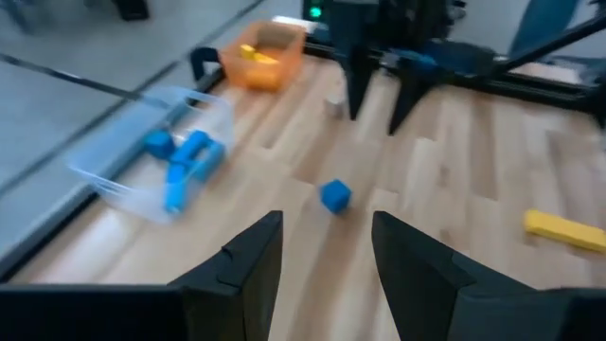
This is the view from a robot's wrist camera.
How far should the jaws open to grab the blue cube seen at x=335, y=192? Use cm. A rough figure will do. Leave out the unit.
4
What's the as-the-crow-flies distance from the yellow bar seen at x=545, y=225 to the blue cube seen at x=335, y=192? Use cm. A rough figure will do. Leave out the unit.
28
